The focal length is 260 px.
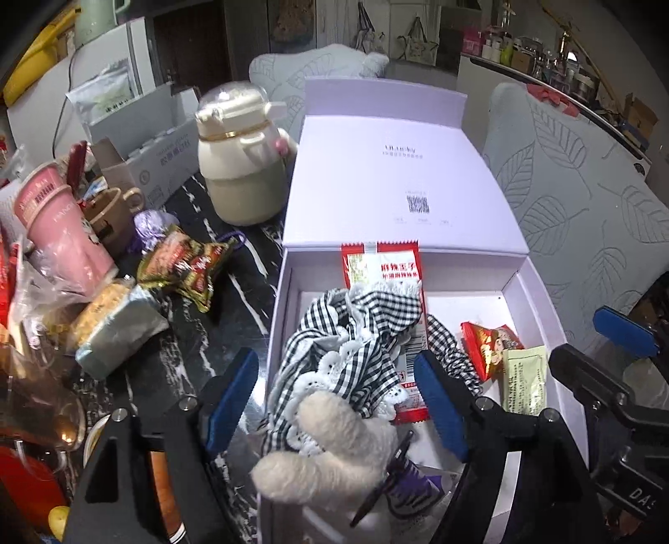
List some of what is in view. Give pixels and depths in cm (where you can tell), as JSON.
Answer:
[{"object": "long red-and-white packet", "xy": [383, 272], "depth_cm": 18.3}, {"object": "pale green packet", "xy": [525, 383], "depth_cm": 14.5}, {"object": "white open box", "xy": [279, 301], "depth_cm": 16.4}, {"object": "cardboard box", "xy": [138, 138], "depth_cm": 29.5}, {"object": "cream kettle-shaped bottle", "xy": [238, 168], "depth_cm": 22.0}, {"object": "brown mug", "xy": [111, 214]}]

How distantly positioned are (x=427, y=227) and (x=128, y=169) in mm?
388

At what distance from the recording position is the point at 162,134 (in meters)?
0.323

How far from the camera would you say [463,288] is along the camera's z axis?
225 mm

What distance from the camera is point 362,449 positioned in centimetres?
7.9

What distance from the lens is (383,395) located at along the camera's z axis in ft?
0.350

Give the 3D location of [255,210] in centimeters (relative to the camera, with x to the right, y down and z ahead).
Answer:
(-8.6, -8.0, 26.8)

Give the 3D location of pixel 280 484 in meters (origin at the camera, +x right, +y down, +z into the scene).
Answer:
(-0.017, 0.063, 0.061)

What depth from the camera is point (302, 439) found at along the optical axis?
9.2 cm

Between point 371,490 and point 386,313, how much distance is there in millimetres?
89

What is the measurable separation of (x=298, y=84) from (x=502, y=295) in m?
0.527

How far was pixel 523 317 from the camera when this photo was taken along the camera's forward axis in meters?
0.193

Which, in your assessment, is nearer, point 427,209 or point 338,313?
point 338,313

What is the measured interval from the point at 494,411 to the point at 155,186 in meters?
0.457

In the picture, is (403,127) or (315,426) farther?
(403,127)

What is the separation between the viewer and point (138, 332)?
180 mm

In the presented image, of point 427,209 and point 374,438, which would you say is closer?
point 374,438

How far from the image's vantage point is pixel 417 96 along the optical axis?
0.261 m
